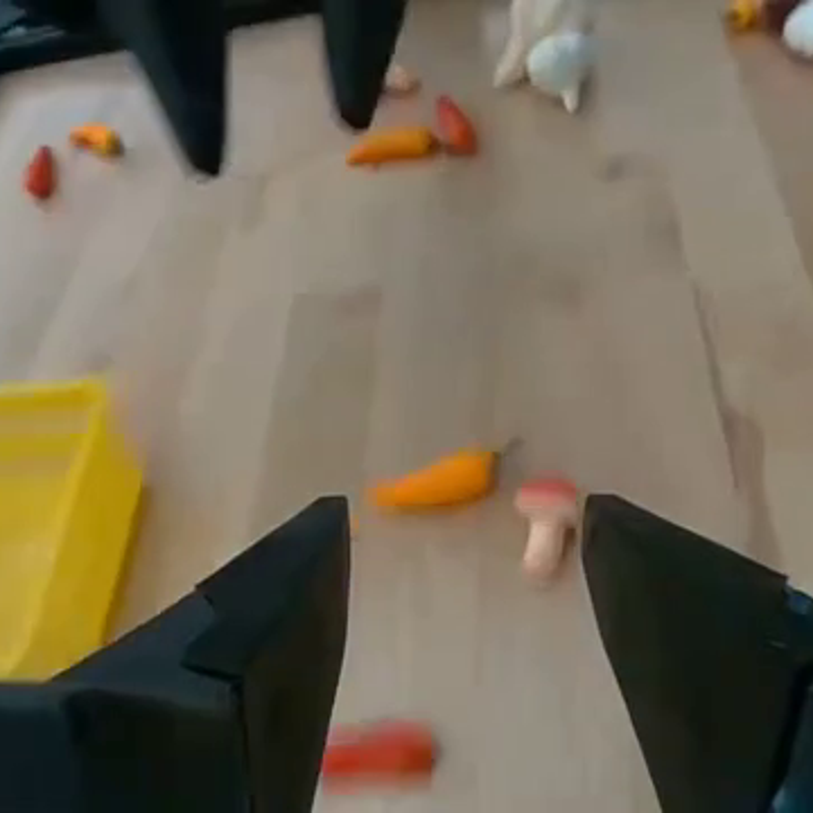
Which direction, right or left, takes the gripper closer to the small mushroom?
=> Right
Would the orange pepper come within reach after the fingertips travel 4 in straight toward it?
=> No
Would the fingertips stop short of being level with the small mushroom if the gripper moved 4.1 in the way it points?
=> Yes
